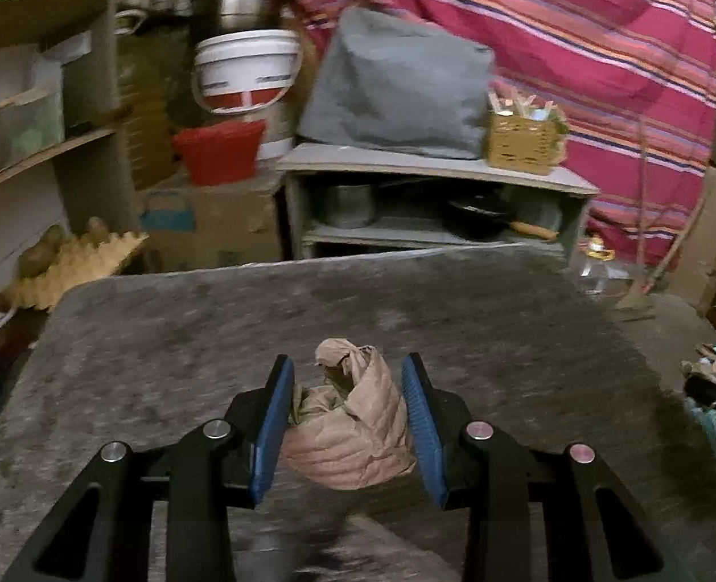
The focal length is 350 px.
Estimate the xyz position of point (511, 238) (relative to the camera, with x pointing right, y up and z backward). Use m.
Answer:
(0.403, 0.135, -0.855)

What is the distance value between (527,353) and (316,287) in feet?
0.803

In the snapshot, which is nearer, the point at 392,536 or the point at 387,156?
the point at 392,536

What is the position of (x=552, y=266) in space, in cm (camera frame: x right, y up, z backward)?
(28.2, 3.4, -45.5)

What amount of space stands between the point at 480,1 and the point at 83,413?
129.2 centimetres

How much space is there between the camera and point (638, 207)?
3.534ft

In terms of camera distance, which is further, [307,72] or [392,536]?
[307,72]

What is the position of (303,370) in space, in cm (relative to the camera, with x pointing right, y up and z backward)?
(-5.0, -7.2, -31.3)

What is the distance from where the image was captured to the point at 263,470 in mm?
70

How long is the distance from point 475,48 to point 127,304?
0.858 metres

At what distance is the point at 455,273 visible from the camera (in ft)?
1.455

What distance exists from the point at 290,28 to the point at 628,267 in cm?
161.2

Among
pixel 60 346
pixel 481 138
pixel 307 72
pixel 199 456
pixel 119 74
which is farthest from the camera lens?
pixel 307 72

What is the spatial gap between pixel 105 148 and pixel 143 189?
15.8cm

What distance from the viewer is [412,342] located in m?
0.345

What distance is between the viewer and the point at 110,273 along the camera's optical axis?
57.0 cm

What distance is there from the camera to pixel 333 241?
0.884m

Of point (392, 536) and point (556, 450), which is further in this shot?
point (556, 450)

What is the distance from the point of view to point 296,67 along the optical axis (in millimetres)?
839

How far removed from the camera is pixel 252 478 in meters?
0.065

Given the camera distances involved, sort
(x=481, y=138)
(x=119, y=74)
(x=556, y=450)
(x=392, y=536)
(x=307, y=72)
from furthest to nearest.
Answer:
(x=307, y=72)
(x=481, y=138)
(x=119, y=74)
(x=556, y=450)
(x=392, y=536)

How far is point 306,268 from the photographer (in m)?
0.433

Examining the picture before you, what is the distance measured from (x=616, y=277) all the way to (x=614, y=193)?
1.261 ft
